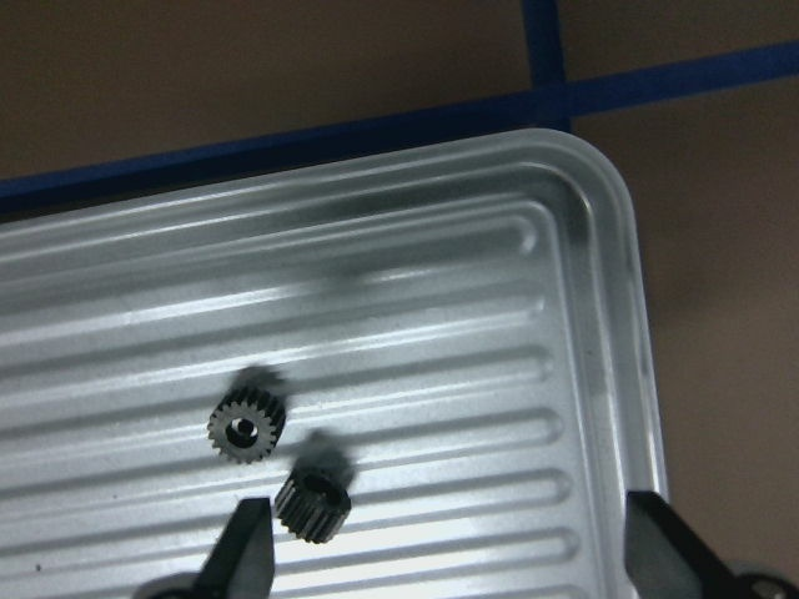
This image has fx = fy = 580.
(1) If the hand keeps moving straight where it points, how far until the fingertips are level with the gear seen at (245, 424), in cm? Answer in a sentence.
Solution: The along-axis distance from the fingertips to the gear seen at (245, 424) works out to 2.1 cm.
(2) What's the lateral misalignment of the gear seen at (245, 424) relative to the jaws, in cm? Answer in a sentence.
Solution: For the fingers to line up with the gear seen at (245, 424), the hand should shift 6.0 cm to the left.
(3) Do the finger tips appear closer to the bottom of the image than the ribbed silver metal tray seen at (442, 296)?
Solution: Yes.
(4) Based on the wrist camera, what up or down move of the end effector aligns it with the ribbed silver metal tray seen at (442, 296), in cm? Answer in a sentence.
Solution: From the hand camera's perspective, the ribbed silver metal tray seen at (442, 296) is offset from the gripper centerline by 5.7 cm up.
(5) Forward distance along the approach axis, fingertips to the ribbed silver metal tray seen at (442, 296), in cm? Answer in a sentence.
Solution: Projected onto the approach axis, the distance from the fingertips to the ribbed silver metal tray seen at (442, 296) comes to 2.0 cm.
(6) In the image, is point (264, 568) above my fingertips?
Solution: No.
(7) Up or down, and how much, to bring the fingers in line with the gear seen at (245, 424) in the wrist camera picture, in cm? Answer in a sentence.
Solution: In the wrist view, the vertical jog that puts the tool tip in line with the gear seen at (245, 424) is 1.7 cm up.
